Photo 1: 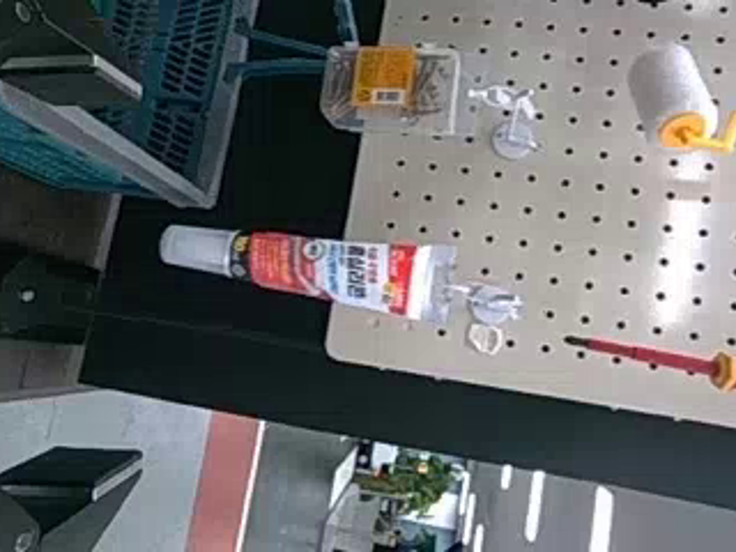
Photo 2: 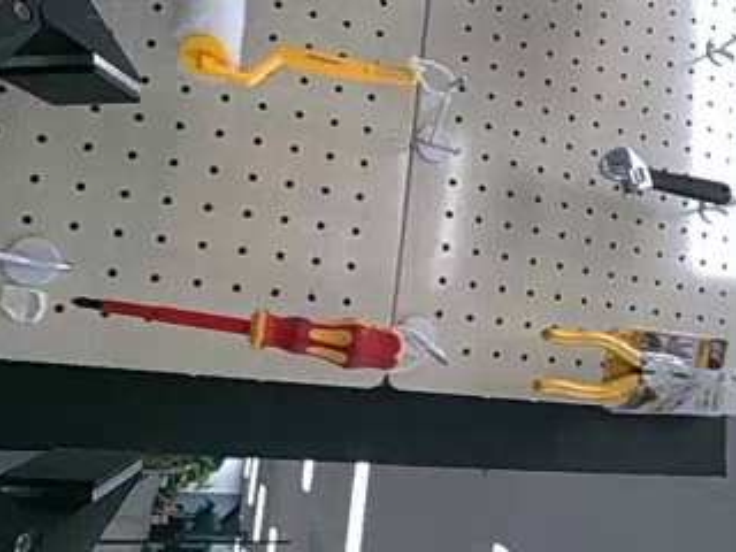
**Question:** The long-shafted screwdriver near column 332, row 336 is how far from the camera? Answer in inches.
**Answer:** Roughly 12.4 in

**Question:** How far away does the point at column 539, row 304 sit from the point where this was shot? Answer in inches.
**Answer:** Roughly 17.9 in

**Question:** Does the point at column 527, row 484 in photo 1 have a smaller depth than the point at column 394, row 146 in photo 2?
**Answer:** Nope

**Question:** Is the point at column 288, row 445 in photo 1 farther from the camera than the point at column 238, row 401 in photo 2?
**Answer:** Yep

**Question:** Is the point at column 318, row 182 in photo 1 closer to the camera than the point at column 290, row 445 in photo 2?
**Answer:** Nope

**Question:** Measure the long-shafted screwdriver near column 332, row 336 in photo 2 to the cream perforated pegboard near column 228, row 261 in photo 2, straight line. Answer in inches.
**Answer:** Roughly 4.7 in

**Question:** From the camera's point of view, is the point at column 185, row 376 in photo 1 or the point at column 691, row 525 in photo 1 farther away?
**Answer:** The point at column 691, row 525 in photo 1

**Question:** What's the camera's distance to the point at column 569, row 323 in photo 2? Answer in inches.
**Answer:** Roughly 18.2 in

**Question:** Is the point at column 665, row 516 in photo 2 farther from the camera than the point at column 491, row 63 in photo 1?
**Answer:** Yep

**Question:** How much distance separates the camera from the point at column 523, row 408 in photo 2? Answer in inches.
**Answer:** Roughly 18.8 in

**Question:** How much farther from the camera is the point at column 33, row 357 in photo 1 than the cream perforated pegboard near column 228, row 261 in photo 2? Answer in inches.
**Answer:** 3.5 in

